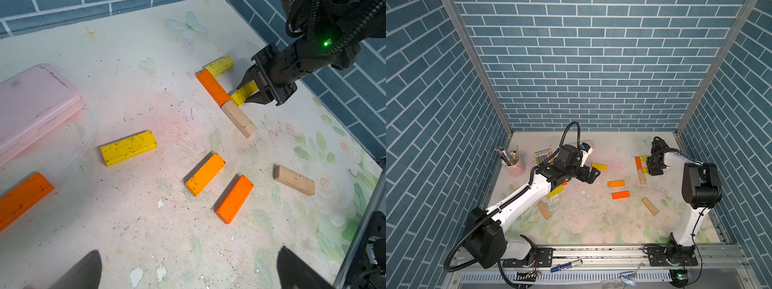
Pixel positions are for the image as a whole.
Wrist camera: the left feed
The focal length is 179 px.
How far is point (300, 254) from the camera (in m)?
0.331
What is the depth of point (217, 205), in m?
0.319
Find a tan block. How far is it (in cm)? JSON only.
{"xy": [239, 119], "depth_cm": 38.5}
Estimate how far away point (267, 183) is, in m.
0.366
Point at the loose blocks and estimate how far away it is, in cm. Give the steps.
Location: (128, 148)
Opposite edges: (103, 157), (155, 138)
Span in the image = sqrt((155 - 103)^2 + (157 - 138)^2) = 55 px
Physical span: about 8.7 cm
Depth = focal length * physical span / span in the image = 179 * 8.7 / 55 = 28.3 cm
